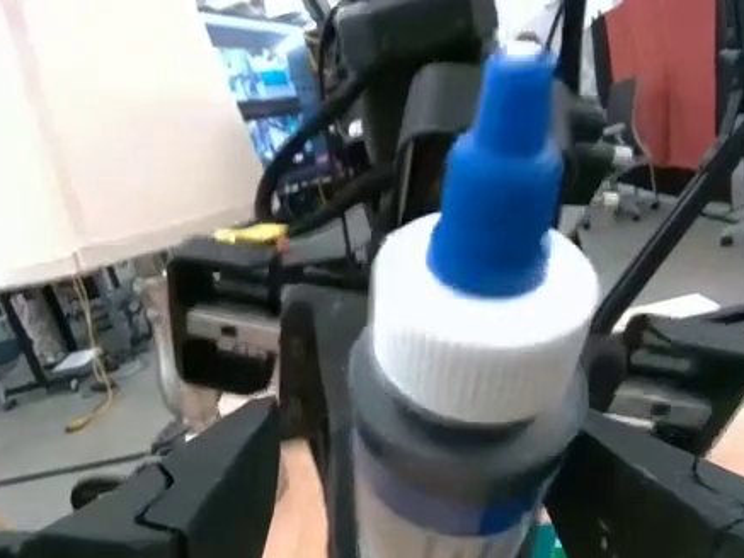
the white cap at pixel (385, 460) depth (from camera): 73 mm
